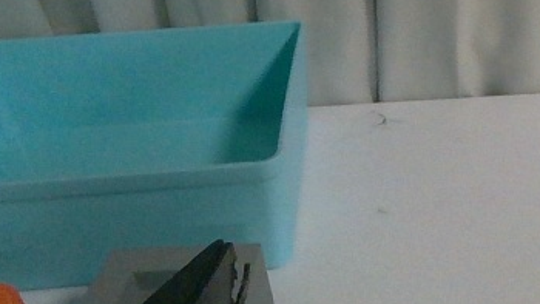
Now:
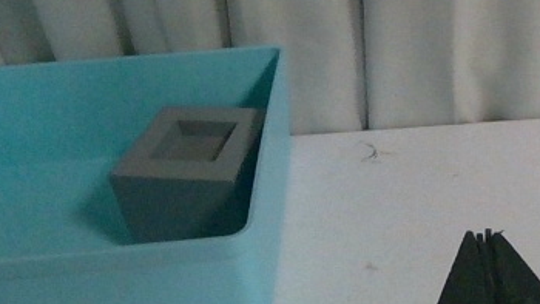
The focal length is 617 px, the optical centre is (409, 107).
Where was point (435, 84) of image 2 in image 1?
[440, 59]
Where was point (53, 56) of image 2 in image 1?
[98, 29]
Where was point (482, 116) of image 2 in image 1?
[483, 91]
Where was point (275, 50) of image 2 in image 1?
[296, 24]
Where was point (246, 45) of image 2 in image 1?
[270, 20]
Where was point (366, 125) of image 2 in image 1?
[377, 98]
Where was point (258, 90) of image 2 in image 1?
[281, 58]
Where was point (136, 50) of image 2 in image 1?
[172, 24]
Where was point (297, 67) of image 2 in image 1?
[315, 41]
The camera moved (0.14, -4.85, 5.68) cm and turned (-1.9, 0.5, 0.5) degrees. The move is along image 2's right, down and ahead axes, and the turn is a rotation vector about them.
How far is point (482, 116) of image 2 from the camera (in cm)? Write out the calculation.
Match in image 1: (483, 91)
Lens distortion: small
Corrected for the turn = (483, 91) rotated by (1.9, -0.5, -0.5) degrees = (477, 70)
Disparity in y = 70 - 116 = -46 px
Pixels from centre = 70 - 107 = -37 px
Depth = (focal length * move down - pixels from centre * move ahead) / disparity = (617 * (-4.85) - (-37) * 5.68) / (-46) = (-2992.45 - (-210.16)) / (-46) = -2782.29 / (-46) = 60.5 cm
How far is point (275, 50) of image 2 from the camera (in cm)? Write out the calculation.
Match in image 1: (296, 24)
Lens distortion: small
Corrected for the turn = (296, 24) rotated by (1.9, -0.5, -0.5) degrees = (289, 4)
Disparity in y = 4 - 50 = -46 px
Pixels from centre = 4 - 107 = -103 px
Depth = (focal length * move down - pixels from centre * move ahead) / disparity = (617 * (-4.85) - (-103) * 5.68) / (-46) = (-2992.45 - (-585.04)) / (-46) = -2407.41 / (-46) = 52.3 cm
